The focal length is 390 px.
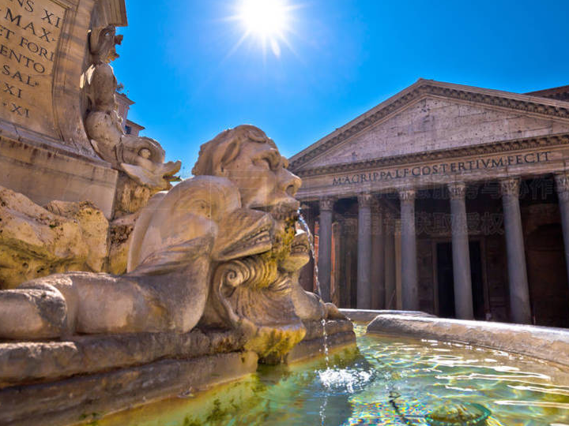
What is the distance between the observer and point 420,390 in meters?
2.18

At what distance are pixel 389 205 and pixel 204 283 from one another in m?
20.6

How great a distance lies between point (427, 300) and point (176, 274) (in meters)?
22.5

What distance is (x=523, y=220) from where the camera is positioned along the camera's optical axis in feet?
66.1

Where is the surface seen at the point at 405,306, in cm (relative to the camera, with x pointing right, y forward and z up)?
(524, 1646, -404)

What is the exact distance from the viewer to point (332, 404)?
6.48ft

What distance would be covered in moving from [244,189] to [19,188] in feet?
5.83

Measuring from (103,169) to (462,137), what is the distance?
53.5ft

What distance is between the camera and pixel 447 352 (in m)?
3.46

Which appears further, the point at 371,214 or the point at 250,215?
the point at 371,214

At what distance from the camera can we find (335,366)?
2868mm

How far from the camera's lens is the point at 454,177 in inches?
635

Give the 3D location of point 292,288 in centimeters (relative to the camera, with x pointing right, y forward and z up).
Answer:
(7, 289, -55)

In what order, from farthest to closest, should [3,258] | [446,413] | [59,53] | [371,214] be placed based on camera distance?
[371,214]
[59,53]
[3,258]
[446,413]

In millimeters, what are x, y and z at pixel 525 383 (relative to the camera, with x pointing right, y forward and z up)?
(1520, 2315, -1078)

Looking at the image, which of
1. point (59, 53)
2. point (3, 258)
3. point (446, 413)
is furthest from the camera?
point (59, 53)

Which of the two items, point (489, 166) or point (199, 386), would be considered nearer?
point (199, 386)

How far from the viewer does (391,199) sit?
21355 mm

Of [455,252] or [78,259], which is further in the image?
[455,252]

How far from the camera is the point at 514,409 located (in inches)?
73.8

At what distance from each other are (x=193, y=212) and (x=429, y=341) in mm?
3110

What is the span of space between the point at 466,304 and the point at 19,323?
1635 cm

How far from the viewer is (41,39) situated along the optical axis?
3.69m
